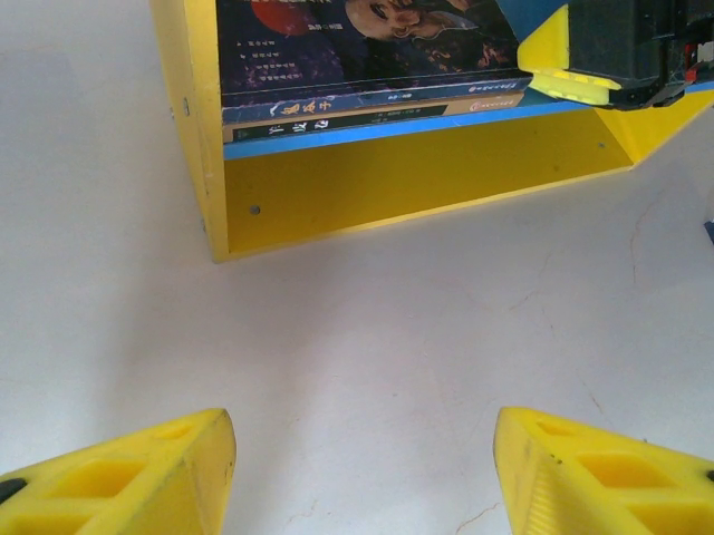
The distance from the camera to the surface at (517, 291) comes out to 0.418m.
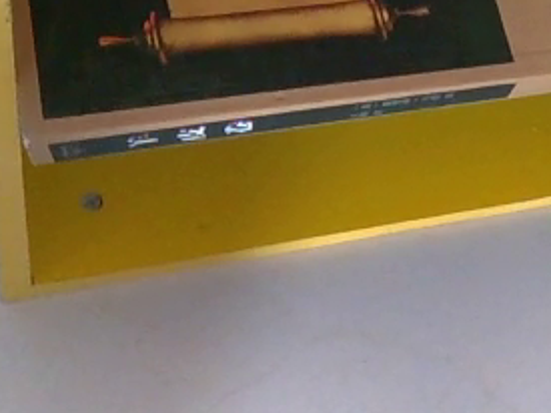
The distance from the camera to the surface at (483, 7) comes out to 0.241m.
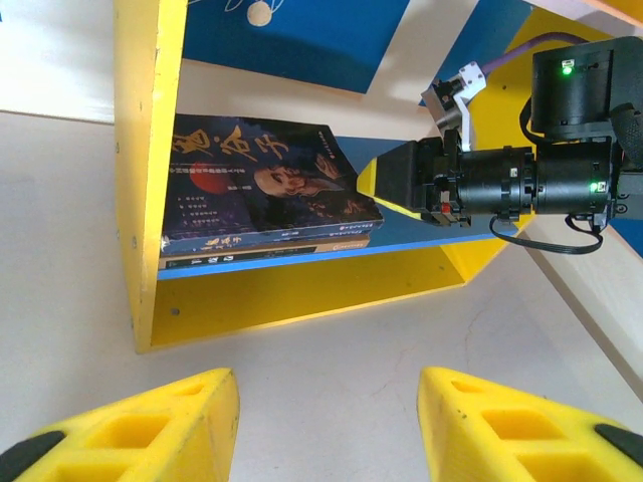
The distance from the camera to the surface at (328, 100) comes out to 0.709m.
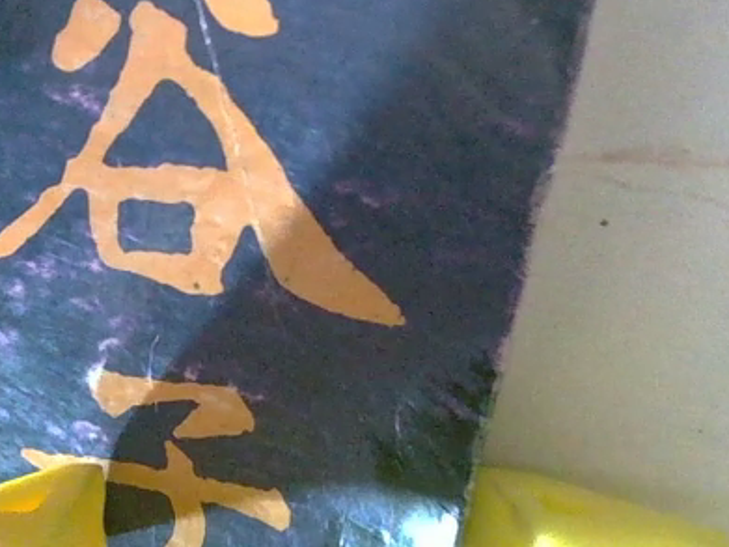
The distance from the camera to the surface at (632, 351) comes out to 0.081m.
